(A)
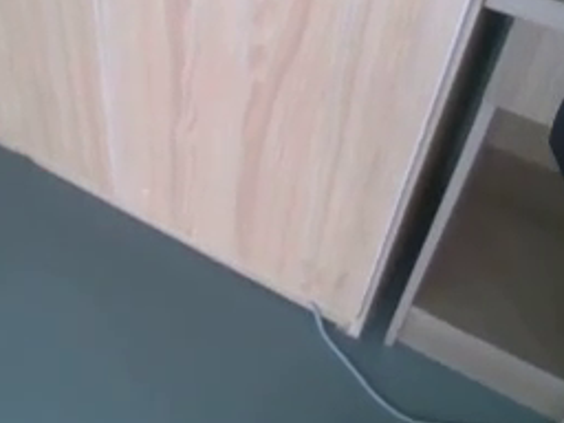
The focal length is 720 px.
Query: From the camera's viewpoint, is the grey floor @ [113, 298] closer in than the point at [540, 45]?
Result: no
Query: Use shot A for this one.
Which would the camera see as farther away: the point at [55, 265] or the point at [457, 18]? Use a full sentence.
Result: Of the point at [55, 265] and the point at [457, 18], the camera is farther from the point at [55, 265].
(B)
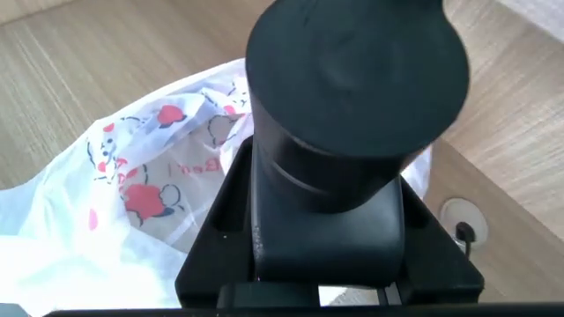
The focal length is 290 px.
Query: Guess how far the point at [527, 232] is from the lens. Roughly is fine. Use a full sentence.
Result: The point at [527, 232] is at a depth of 30 cm.
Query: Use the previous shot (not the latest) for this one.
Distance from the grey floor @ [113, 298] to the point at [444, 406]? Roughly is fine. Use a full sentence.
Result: The distance separating the point at [444, 406] and the grey floor @ [113, 298] is roughly 53 cm.
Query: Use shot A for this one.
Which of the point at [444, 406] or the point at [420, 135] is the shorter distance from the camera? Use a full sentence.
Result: Of the two, the point at [444, 406] and the point at [420, 135], the one nearest the camera is the point at [420, 135].
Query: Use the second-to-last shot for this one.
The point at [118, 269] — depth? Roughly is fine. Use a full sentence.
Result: The point at [118, 269] appears at a camera distance of 118 cm.
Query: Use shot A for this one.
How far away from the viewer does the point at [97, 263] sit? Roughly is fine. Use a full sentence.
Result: The point at [97, 263] sits 118 cm from the camera.
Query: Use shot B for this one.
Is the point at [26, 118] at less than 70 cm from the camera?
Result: yes
